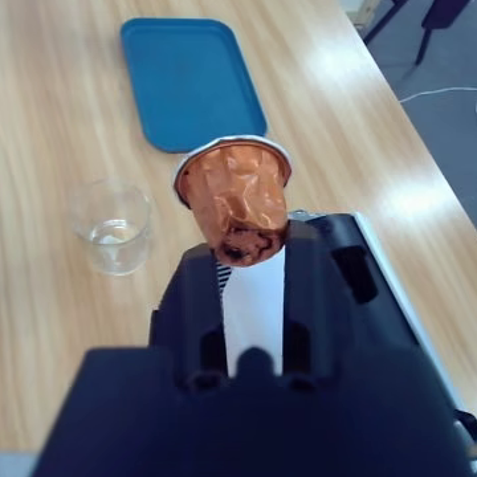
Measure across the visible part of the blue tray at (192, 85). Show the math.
Physical span ≈ 16.8 cm
Edges: (134, 91), (244, 66)
Span in the image = √((244 − 134)² + (91 − 66)²) = 113 px
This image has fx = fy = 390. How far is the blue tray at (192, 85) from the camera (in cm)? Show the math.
Distance from the camera = focal length × physical span ÷ span in the image = 390 × 16.8 ÷ 113 = 58.0 cm
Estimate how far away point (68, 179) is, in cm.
45.7
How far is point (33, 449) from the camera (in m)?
0.343
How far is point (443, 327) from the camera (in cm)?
49.4
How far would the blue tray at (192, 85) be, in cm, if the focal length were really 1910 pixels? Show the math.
Distance from the camera = focal length × physical span ÷ span in the image = 1910 × 16.8 ÷ 113 = 284.0 cm
